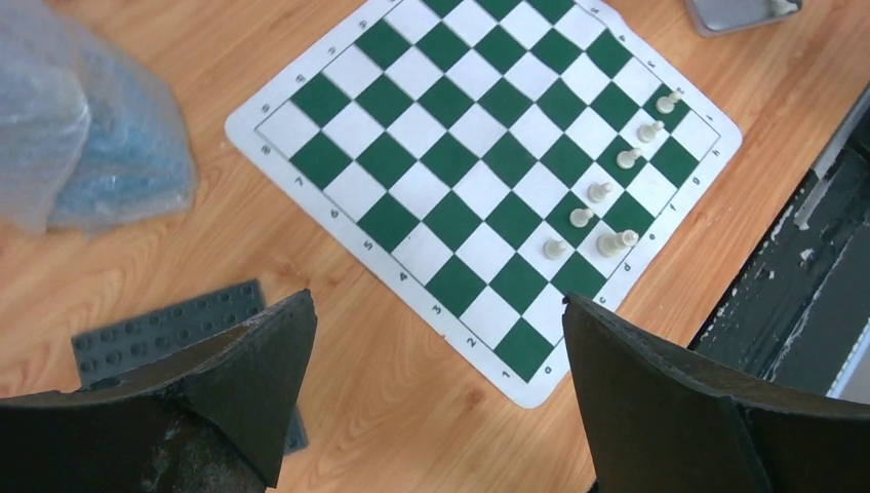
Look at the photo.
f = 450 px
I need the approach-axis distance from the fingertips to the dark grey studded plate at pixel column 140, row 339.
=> 6.4 centimeters
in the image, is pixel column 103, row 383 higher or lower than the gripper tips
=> Lower
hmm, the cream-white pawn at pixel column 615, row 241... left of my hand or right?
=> Right
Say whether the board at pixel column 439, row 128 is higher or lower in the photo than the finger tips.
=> Higher
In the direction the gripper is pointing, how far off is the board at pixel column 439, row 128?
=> 23.6 centimeters
